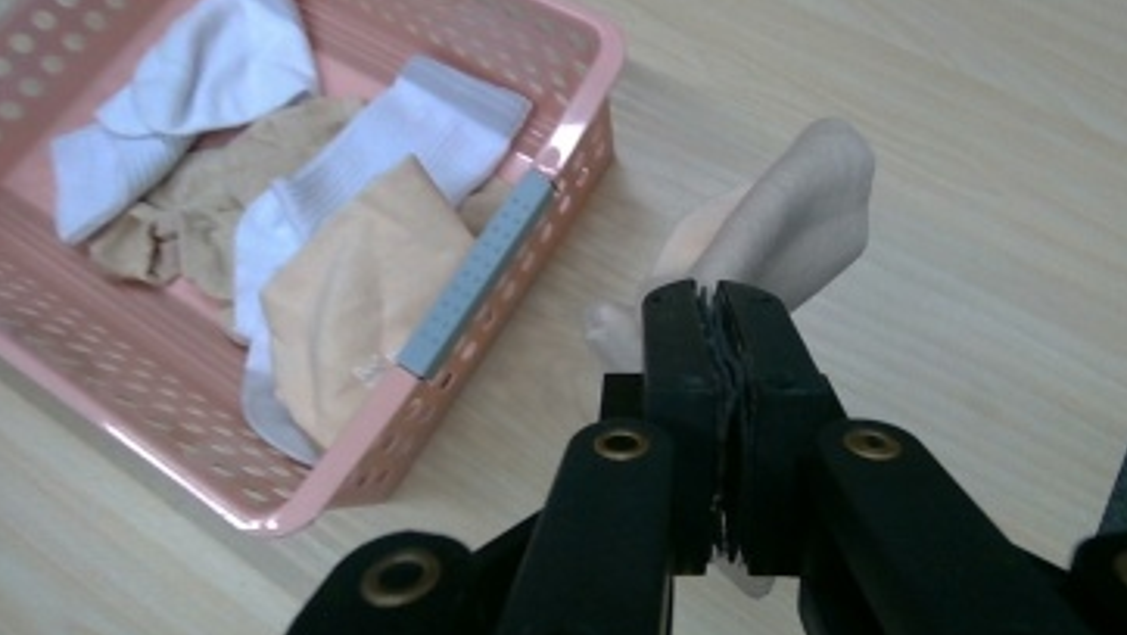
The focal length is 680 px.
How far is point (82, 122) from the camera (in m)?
0.349
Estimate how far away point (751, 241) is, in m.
0.141
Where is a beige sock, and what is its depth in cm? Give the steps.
Pixel: (353, 294)
Endpoints: (278, 387), (444, 197)
Span in pixels = √((444 − 278)² + (387 − 197)²) = 252 px
Actual span ≈ 10.1 cm
Depth = focal length × actual span ÷ span in pixels = 680 × 10.1 ÷ 252 = 27.3 cm
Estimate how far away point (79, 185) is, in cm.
32.2
